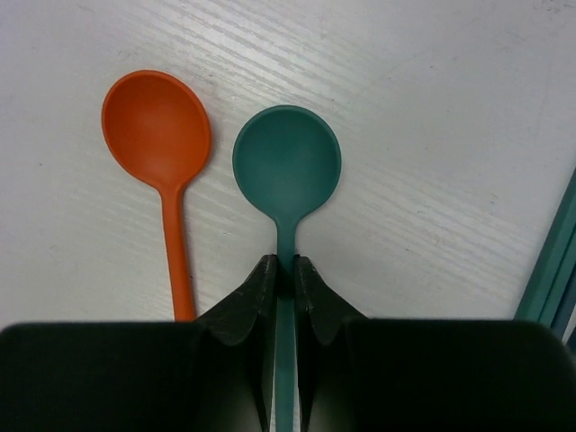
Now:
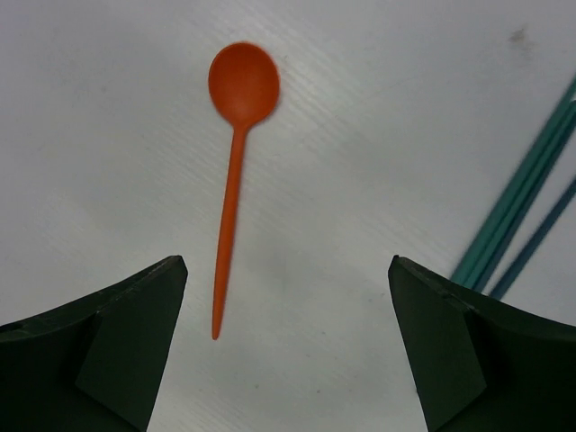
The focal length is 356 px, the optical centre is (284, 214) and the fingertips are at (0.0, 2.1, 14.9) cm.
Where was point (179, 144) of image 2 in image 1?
[93, 231]
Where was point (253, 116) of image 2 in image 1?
[184, 172]
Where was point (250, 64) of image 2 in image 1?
[158, 101]
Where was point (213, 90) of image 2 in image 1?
[116, 149]
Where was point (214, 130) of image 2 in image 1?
[136, 201]
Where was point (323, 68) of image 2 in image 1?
[269, 80]
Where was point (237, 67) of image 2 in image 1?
[140, 111]
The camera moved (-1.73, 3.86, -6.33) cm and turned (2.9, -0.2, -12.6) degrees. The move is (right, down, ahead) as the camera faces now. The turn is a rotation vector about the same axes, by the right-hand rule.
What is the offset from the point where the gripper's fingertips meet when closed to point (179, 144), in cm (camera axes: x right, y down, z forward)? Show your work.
In image 1: (93, 231)
Lens distortion: small
With the camera's turn undone = (93, 231) rotated by (-2.9, 0.2, 12.6) degrees = (93, 207)
Shift in x = 93 - 179 = -86 px
Pixels from centre = 93 - 284 = -191 px
Depth = (focal length * move right - pixels from centre * move ahead) / shift = (356 * (-1.73) - (-191) * (-6.33)) / (-86) = (-615.88 - 1209.03) / (-86) = -1824.91 / (-86) = 21.2 cm
Right of the camera = (x - centre x) * depth / focal length = (179 - 284) * 21.2 / 356 = -6.3 cm
Down from the camera = (y - centre y) * depth / focal length = (144 - 214) * 21.2 / 356 = -4.2 cm
Offset = (right, down, depth) - fingertips = (-6.3, -4.2, 21.2) - (0.0, 2.1, 14.9) = (-6.3, -6.3, 6.3) cm
Between the fingers? no
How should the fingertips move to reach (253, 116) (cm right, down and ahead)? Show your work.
In image 1: (184, 172)
Lens distortion: small
With the camera's turn undone = (184, 172) rotated by (-2.9, 0.2, 12.6) degrees = (195, 170)
Shift in x = 195 - 253 = -58 px
Pixels from centre = 195 - 284 = -89 px
Depth = (focal length * move right - pixels from centre * move ahead) / shift = (356 * (-1.73) - (-89) * (-6.33)) / (-58) = (-615.88 - 563.37) / (-58) = -1179.25 / (-58) = 20.3 cm
Right of the camera = (x - centre x) * depth / focal length = (253 - 284) * 20.3 / 356 = -1.8 cm
Down from the camera = (y - centre y) * depth / focal length = (116 - 214) * 20.3 / 356 = -5.6 cm
Offset = (right, down, depth) - fingertips = (-1.8, -5.6, 20.3) - (0.0, 2.1, 14.9) = (-1.8, -7.7, 5.4) cm
Between the fingers? no
